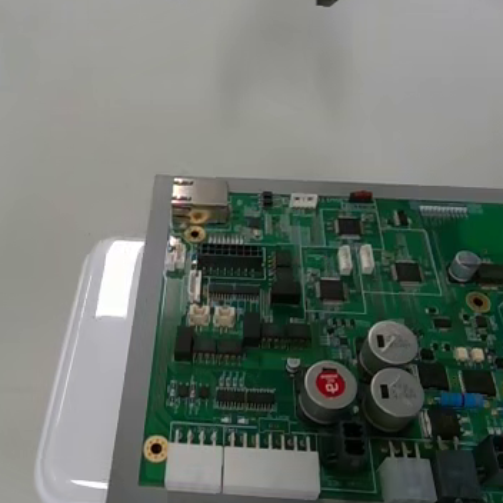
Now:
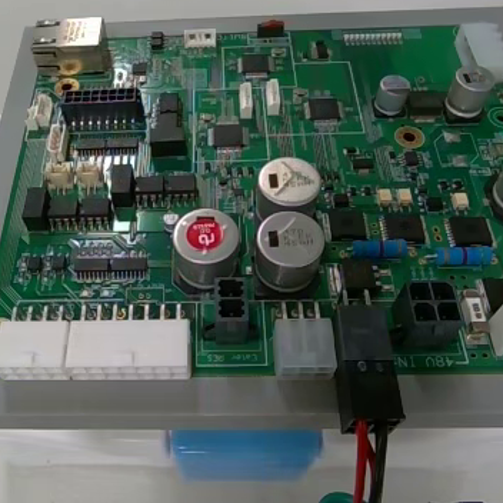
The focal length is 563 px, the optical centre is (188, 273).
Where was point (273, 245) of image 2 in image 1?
[384, 396]
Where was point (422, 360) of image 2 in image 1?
[499, 497]
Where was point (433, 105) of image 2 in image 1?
[497, 276]
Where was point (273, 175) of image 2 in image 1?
[380, 335]
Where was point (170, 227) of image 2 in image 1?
[292, 369]
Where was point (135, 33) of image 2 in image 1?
[247, 189]
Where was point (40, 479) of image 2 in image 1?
out of view
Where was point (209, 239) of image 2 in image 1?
[334, 388]
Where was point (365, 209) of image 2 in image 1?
[446, 363]
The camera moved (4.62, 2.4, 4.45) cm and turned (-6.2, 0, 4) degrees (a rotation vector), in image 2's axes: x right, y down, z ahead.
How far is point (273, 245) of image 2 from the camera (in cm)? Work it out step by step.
Same point in image 1: (384, 396)
Lens distortion: small
With the camera's turn undone = (384, 396) rotated by (6.2, 0, -4) degrees = (387, 320)
Parallax in x = 387 − 273 = 114 px
Pixels from centre = 387 − 188 = 199 px
Depth = (focal length × move right − pixels from centre × move ahead) ÷ parallax = (563 × 4.62 − 199 × 4.45) ÷ 114 = (2601.06 − 885.55) ÷ 114 = 1715.51 ÷ 114 = 15.0 cm
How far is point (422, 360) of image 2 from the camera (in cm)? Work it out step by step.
Same point in image 1: (499, 497)
Lens distortion: small
With the camera's turn undone = (499, 497) rotated by (6.2, 0, -4) degrees = (501, 408)
Parallax in x = 501 − 422 = 79 px
Pixels from centre = 501 − 188 = 313 px
Depth = (focal length × move right − pixels from centre × move ahead) ÷ parallax = (563 × 4.62 − 313 × 4.45) ÷ 79 = (2601.06 − 1392.85) ÷ 79 = 1208.21 ÷ 79 = 15.3 cm
